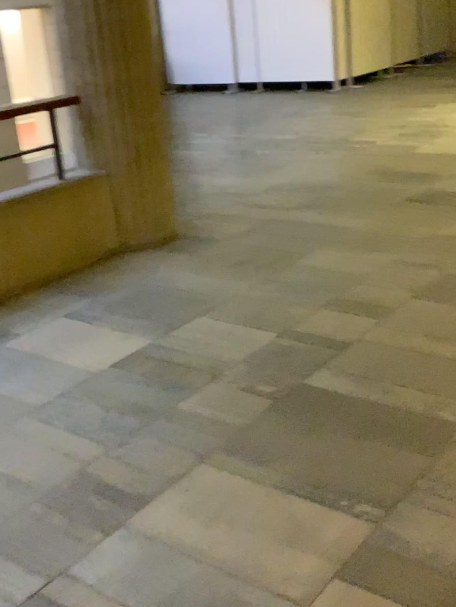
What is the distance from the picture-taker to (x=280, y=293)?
12.7 ft

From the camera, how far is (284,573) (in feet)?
6.81

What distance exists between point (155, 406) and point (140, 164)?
2066mm

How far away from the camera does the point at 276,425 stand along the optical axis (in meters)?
2.75

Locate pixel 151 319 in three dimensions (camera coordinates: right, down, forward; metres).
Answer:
(-0.35, 0.07, 3.72)

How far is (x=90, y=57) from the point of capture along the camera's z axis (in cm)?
432

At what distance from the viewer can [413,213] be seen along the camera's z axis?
191 inches

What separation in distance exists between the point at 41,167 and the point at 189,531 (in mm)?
2827

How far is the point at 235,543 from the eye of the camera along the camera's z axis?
220 centimetres

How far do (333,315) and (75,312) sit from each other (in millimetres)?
1237

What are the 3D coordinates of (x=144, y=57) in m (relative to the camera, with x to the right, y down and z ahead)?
(-0.48, -1.39, 4.47)

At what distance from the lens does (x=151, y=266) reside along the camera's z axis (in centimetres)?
440

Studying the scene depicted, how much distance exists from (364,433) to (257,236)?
7.28 ft

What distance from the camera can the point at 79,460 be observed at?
2642 mm

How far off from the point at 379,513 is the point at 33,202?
2.67m

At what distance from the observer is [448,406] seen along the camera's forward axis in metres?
2.76

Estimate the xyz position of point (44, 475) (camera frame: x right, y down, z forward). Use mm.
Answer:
(-569, 531, 2576)
